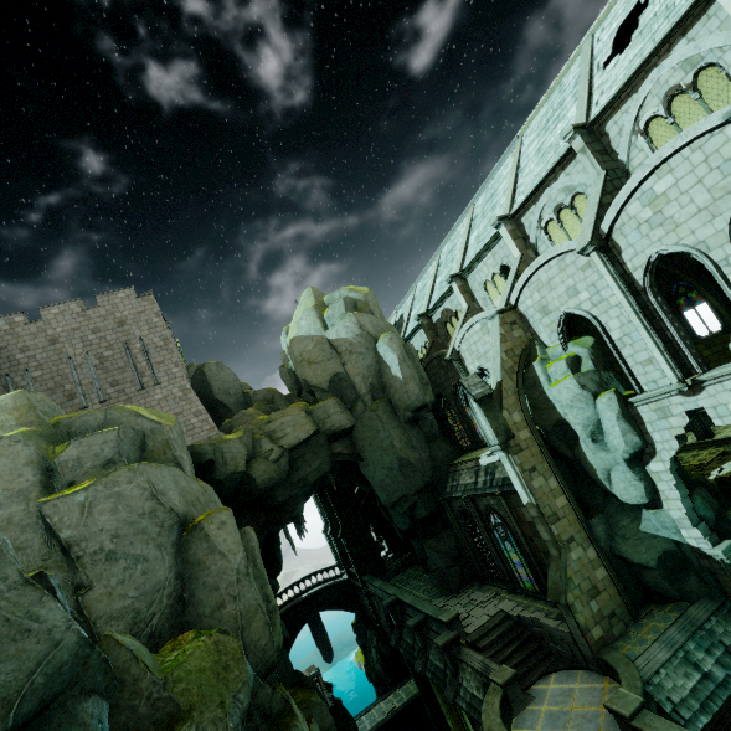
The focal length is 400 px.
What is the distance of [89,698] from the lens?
6794mm

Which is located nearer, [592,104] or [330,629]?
[592,104]

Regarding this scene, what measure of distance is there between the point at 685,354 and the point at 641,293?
2.69 metres

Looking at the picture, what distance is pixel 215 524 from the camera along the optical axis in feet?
43.8

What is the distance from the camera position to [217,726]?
27.7ft

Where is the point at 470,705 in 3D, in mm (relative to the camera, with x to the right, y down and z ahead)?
(4865, 15692, 17757)

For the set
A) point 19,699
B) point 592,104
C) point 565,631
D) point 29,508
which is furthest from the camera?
point 592,104

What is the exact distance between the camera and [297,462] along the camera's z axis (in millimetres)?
25305

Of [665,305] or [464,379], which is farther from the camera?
[464,379]

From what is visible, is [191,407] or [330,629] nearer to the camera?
[191,407]

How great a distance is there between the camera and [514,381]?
62.6 feet

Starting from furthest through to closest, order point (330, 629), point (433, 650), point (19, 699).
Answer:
point (330, 629) > point (433, 650) > point (19, 699)

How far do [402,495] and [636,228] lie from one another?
756 inches

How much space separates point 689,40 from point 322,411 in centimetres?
2388

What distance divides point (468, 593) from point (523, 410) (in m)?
13.5

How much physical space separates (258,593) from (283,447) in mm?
11601

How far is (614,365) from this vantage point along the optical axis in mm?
34022

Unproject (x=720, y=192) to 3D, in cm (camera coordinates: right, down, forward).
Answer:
(1074, -520, 1206)

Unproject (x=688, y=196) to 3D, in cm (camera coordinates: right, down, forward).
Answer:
(1036, -539, 1280)

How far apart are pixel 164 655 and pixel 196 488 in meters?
6.14

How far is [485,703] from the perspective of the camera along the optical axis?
15555 millimetres

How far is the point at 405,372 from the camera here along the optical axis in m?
26.0

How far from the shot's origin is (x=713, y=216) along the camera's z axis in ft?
40.7
